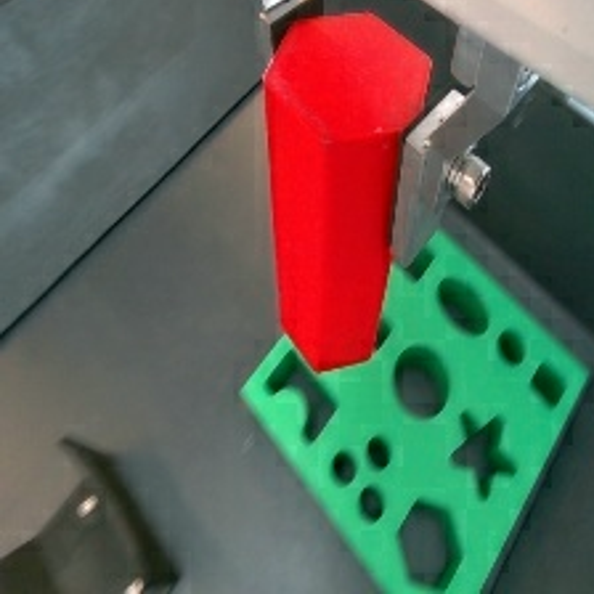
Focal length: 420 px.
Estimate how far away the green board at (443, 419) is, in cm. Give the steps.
Physical span ≈ 24.4 cm
Edge pixels: (324, 506), (553, 339)
Span in the image = √((553 − 324)² + (506 − 339)²) = 283 px
Distance from the camera = focal length × physical span / span in the image = 420 × 24.4 / 283 = 36.2 cm
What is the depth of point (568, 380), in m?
0.380
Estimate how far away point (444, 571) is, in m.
0.360
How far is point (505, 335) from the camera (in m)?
0.404
